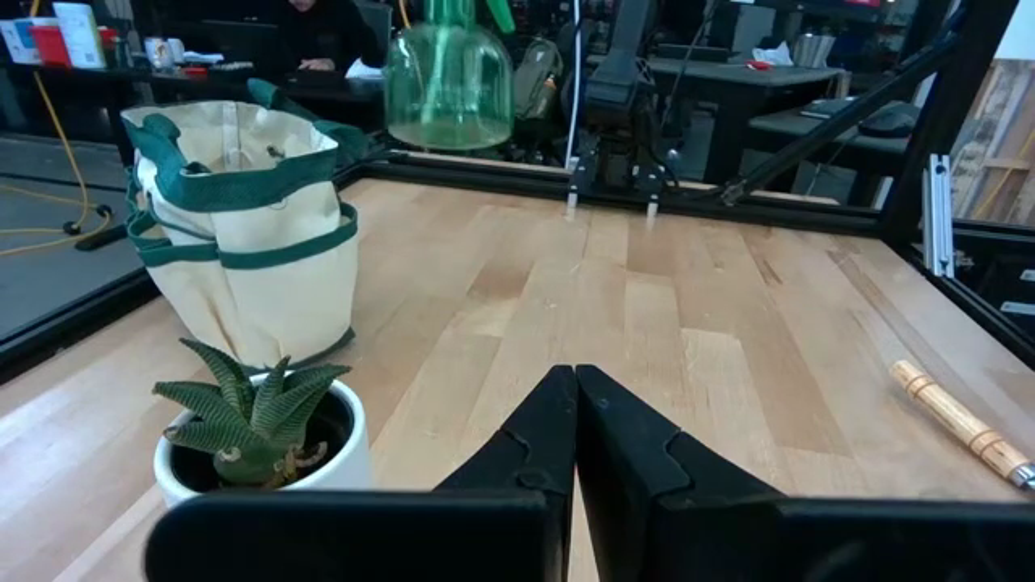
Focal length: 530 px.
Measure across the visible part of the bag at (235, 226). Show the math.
True span ≈ 12.7 cm
Edges: (128, 231), (356, 221)
Apparent span = √((356 − 128)² + (231 − 221)²) = 228 px
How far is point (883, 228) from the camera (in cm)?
68.8
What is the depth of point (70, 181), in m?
3.30
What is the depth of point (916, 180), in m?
0.65
